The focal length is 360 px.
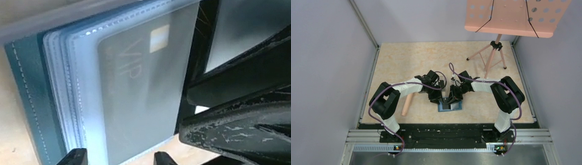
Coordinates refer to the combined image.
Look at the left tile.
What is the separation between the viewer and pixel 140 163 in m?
0.236

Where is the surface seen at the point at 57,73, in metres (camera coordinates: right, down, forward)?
(-0.031, -0.003, 0.127)

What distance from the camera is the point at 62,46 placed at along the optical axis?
12.1cm

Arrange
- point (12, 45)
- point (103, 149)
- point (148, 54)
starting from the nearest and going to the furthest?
point (12, 45)
point (148, 54)
point (103, 149)

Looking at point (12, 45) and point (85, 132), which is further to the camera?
point (85, 132)

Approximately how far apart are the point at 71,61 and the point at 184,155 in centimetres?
15.9

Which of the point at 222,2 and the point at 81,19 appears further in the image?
the point at 222,2

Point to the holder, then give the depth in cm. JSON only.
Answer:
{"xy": [27, 92], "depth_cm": 13.8}

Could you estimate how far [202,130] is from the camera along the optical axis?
148 millimetres

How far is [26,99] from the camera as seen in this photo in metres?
0.141

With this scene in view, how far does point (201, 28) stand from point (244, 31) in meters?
0.024

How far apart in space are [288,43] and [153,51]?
0.168 feet

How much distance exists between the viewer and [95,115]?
150 mm

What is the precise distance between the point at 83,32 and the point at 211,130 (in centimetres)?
6.4

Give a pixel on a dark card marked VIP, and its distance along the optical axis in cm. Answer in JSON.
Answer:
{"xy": [143, 88], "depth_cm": 15.7}

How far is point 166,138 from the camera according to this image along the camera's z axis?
7.71 inches

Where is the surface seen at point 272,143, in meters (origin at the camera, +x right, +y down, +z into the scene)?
(0.049, 0.024, 0.143)

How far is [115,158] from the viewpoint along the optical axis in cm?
18.1

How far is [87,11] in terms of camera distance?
5.04 inches
